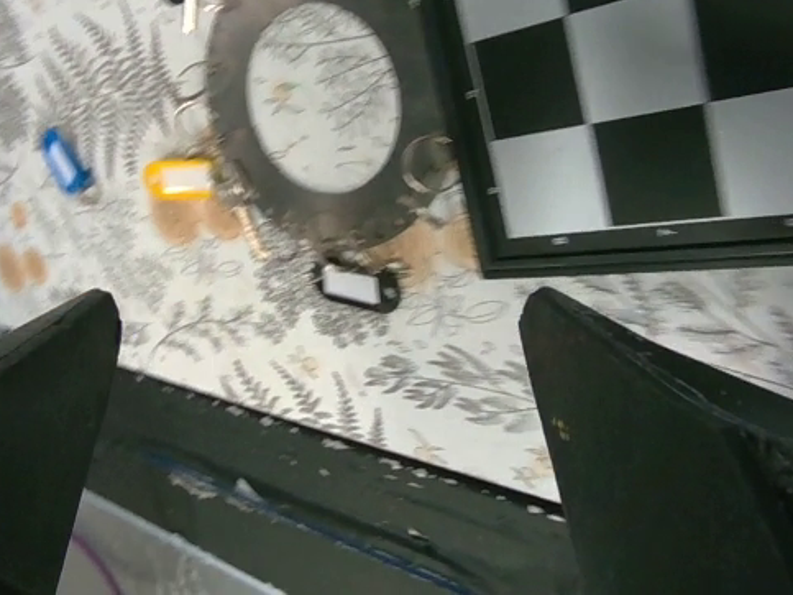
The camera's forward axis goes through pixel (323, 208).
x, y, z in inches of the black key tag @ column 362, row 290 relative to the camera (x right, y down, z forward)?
(0.7, 1.5, 13.0)
